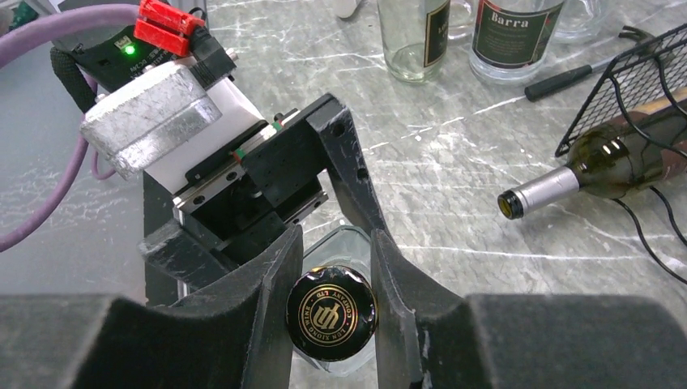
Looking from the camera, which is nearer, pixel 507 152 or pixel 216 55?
pixel 216 55

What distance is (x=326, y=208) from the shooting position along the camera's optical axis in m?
0.428

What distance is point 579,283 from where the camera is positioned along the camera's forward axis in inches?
13.59

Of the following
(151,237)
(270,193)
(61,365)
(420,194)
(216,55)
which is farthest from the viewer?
(420,194)

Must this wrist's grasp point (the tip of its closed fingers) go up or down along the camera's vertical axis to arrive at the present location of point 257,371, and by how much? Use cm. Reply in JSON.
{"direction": "down", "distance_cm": 2.1}

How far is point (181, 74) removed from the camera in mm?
122

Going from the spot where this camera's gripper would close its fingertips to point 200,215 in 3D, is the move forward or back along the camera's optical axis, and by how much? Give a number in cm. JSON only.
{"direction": "forward", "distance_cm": 3.9}

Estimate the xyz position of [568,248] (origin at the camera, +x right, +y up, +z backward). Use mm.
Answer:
(225, -57, -360)

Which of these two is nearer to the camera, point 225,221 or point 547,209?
point 225,221

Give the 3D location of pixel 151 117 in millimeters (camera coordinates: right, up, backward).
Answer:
(-69, 26, -121)

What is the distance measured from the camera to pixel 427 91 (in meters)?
0.469

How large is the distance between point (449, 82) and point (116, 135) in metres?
0.428

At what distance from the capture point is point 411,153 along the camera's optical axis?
0.436 metres

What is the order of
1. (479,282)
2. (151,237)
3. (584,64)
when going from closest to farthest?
1. (151,237)
2. (479,282)
3. (584,64)

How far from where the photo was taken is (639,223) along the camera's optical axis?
1.168ft

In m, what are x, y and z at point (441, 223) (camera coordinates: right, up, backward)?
(0.102, -0.034, -0.395)

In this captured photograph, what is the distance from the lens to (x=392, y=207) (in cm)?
41.3

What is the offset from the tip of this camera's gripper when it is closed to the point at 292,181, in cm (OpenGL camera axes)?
(-2.7, 2.5, -5.4)

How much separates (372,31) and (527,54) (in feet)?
0.761

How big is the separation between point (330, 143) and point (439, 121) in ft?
0.983

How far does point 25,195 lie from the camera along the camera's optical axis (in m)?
0.529

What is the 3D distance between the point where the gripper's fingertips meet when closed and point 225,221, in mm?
84

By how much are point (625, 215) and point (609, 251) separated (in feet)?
0.148

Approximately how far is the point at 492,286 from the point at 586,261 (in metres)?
0.097

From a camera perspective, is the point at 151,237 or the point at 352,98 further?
the point at 352,98

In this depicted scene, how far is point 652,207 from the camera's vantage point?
35.8 centimetres

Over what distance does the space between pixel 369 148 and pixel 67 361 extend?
42.8 cm
